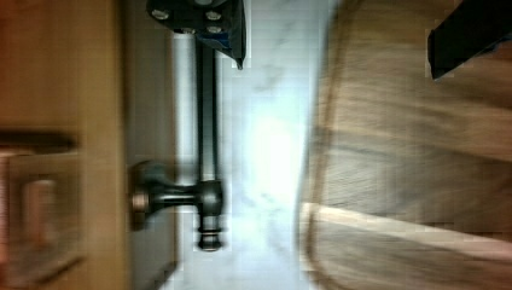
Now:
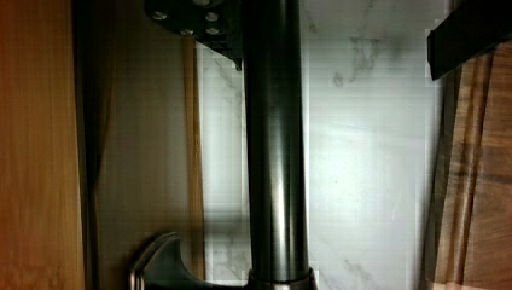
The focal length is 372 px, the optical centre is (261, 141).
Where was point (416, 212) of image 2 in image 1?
[296, 166]
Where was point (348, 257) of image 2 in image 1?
[258, 190]
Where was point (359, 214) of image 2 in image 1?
[265, 166]
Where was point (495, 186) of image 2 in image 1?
[336, 152]
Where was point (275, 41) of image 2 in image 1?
[207, 72]
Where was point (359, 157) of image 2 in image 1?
[267, 133]
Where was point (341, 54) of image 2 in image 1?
[260, 74]
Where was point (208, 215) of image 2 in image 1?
[179, 162]
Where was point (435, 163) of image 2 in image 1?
[308, 139]
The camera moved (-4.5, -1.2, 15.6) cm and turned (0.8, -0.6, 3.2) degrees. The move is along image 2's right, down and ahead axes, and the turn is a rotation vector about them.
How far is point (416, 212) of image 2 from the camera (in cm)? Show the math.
Match in image 1: (296, 166)
Lens distortion: small
With the camera's turn undone = (296, 166) rotated by (-0.8, 0.6, -3.2) degrees = (301, 169)
Parallax in x = 301 - 416 = -115 px
Pixels from centre = 301 - 261 = 40 px
Depth = (focal length * move right - pixels from centre * move ahead) / parallax = (372 * (-4.5) - 40 * 15.6) / (-115) = (-1674 - 624) / (-115) = -2298 / (-115) = 20.0 cm
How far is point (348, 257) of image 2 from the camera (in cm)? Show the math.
Match in image 1: (258, 190)
Lens distortion: small
With the camera's turn undone = (258, 190) rotated by (-0.8, 0.6, -3.2) degrees = (265, 195)
Parallax in x = 265 - 348 = -83 px
Pixels from centre = 265 - 261 = 4 px
Depth = (focal length * move right - pixels from centre * move ahead) / parallax = (372 * (-4.5) - 4 * 15.6) / (-83) = (-1674 - 62.4) / (-83) = -1736.4 / (-83) = 20.9 cm
